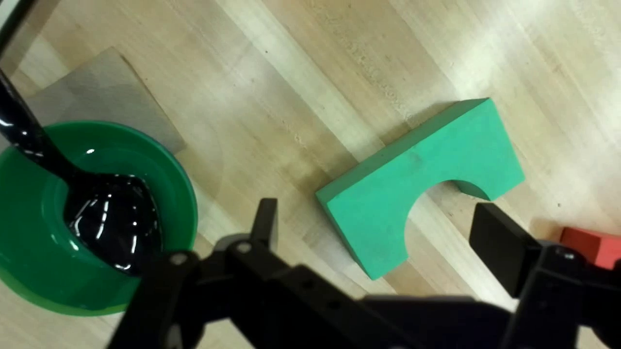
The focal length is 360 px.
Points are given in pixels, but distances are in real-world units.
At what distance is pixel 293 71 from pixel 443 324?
9.11 inches

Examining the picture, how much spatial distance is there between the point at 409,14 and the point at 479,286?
25.5cm

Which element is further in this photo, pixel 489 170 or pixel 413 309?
pixel 489 170

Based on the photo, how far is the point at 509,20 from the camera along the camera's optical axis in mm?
309

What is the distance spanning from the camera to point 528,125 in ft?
1.07

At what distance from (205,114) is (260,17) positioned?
0.09m

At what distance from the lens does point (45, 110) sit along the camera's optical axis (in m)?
0.25

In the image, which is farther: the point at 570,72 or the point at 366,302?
the point at 570,72

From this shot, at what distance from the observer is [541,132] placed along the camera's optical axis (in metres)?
0.33

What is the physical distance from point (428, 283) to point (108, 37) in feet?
1.07

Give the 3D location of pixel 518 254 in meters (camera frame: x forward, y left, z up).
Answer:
(0.126, -0.073, -0.028)

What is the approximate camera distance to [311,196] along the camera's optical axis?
29.5 cm

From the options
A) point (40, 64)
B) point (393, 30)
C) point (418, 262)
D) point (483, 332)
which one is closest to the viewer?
point (483, 332)

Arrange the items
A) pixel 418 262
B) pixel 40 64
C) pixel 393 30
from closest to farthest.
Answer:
pixel 40 64 < pixel 393 30 < pixel 418 262

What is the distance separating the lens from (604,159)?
0.35m

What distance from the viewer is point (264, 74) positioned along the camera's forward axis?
0.28 metres

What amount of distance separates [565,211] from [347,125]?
0.774ft

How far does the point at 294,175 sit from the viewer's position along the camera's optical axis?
290 millimetres

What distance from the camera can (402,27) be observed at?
0.29m

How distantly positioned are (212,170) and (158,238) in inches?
2.53

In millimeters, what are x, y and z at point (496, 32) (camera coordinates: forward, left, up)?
(308, -161, 123)

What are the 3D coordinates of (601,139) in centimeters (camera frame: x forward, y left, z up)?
(34.3, -28.0, 3.4)
